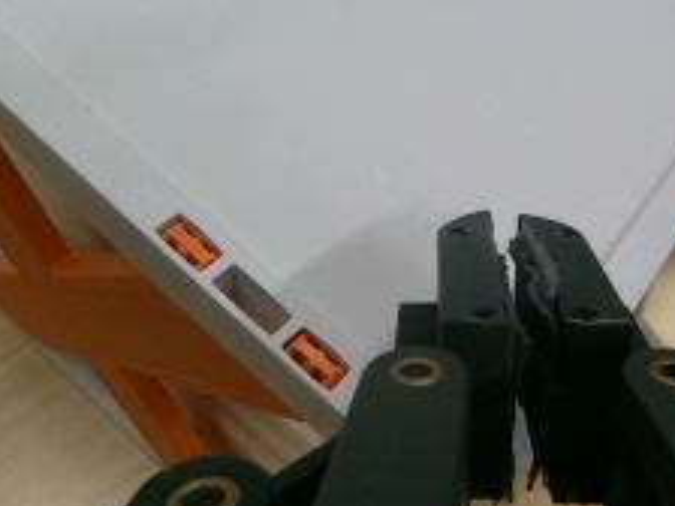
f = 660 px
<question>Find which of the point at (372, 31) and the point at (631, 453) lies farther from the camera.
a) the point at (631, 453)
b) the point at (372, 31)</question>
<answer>b</answer>
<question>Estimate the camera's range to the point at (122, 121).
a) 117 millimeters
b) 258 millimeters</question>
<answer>a</answer>
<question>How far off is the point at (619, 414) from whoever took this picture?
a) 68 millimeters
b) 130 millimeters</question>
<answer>a</answer>
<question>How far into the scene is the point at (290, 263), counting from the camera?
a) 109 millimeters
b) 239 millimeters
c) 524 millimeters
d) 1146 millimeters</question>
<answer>a</answer>
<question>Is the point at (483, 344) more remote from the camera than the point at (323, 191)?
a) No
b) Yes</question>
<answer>a</answer>
